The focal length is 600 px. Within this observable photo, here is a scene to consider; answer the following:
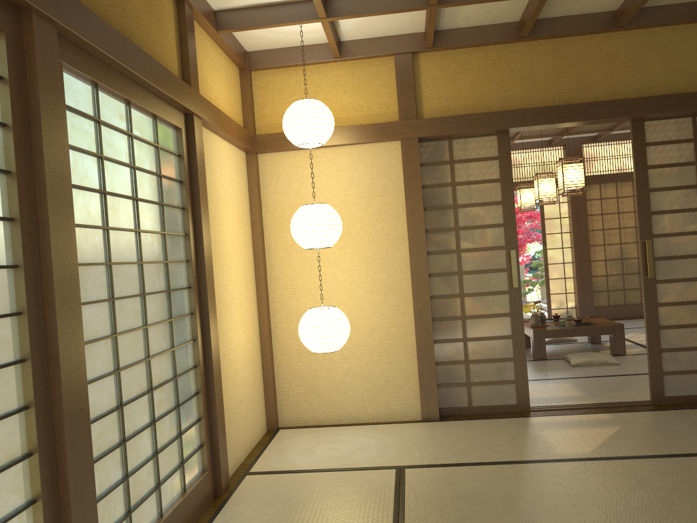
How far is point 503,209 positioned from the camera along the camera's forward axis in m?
4.84

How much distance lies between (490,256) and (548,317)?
5670 millimetres

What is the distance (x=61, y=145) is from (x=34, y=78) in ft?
0.76

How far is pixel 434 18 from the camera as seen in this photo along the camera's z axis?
13.5ft

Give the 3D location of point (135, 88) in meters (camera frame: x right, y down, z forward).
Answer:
(-1.00, -0.81, 2.84)

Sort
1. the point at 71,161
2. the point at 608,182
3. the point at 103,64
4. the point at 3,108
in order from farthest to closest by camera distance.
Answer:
the point at 608,182
the point at 103,64
the point at 71,161
the point at 3,108

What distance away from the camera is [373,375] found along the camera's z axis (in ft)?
15.9

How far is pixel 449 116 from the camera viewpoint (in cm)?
469

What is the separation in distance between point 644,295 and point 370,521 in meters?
2.99

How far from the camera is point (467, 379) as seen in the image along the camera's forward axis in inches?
192

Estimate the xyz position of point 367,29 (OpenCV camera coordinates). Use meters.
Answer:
(0.14, -1.75, 4.56)

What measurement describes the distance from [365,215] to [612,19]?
93.5 inches

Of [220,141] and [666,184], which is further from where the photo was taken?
[666,184]

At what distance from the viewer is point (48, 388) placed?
1999 mm

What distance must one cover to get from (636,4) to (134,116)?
3.45m

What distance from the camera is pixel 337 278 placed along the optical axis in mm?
4856

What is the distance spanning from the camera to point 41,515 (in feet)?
6.31

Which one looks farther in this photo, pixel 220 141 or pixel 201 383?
pixel 220 141

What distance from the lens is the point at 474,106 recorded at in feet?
15.5

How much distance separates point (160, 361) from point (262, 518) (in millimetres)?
984

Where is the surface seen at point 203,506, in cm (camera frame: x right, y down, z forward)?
(-79, 134, 331)

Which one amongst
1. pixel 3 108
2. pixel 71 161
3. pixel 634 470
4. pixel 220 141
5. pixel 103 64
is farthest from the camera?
pixel 220 141
